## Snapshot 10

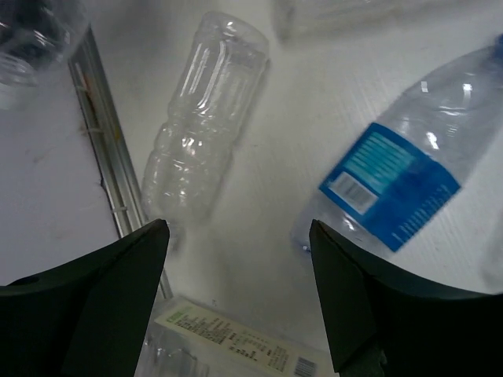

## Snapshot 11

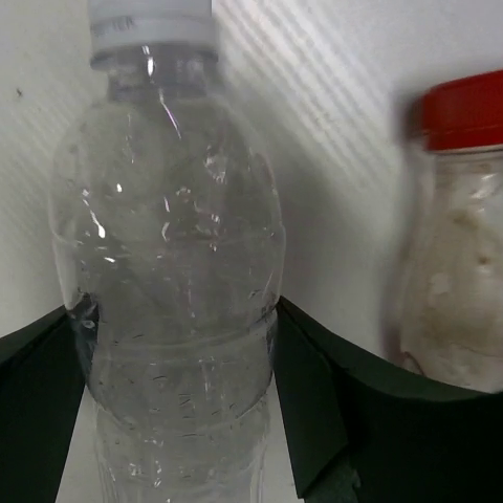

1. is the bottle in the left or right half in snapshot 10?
Right
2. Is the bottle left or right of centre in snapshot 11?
Left
